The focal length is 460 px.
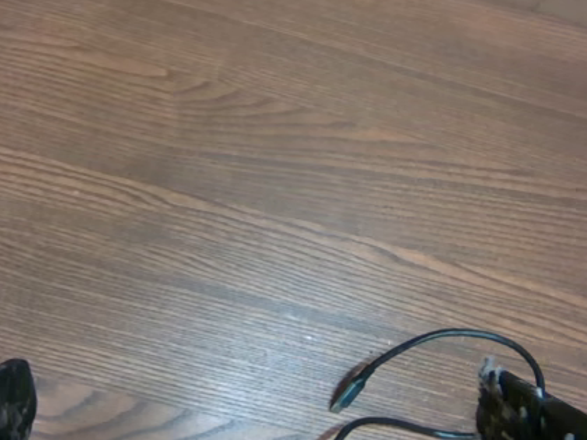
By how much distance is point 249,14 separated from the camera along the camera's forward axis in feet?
1.567

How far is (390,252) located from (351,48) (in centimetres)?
23.2

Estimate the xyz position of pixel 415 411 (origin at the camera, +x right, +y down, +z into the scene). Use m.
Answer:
(0.091, 0.143, 0.342)

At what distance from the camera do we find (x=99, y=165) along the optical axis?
1.195 feet

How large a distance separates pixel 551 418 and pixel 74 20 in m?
0.482

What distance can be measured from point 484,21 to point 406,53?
0.133 meters

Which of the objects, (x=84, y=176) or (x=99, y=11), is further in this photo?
(x=99, y=11)

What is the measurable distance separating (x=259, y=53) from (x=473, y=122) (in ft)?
0.761

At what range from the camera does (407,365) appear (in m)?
0.356

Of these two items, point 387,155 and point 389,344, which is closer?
point 389,344

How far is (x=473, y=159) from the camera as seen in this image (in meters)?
0.464

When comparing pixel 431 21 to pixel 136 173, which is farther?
pixel 431 21

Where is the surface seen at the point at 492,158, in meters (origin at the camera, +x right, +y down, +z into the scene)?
(0.199, -0.062, 0.471)

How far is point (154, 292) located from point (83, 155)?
0.132 m

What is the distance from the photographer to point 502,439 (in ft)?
0.295

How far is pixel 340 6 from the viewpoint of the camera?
516 mm

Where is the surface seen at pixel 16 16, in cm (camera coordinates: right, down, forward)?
(-25.9, -19.1, 40.8)

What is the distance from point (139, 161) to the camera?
14.75 inches

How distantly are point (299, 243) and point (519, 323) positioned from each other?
0.655 ft

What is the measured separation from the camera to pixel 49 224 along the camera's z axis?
1.096 feet

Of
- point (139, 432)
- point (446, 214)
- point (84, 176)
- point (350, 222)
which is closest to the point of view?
point (139, 432)

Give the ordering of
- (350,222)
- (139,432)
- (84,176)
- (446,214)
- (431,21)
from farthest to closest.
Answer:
1. (431,21)
2. (446,214)
3. (350,222)
4. (84,176)
5. (139,432)

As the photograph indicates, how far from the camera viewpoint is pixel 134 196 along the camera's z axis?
1.183ft
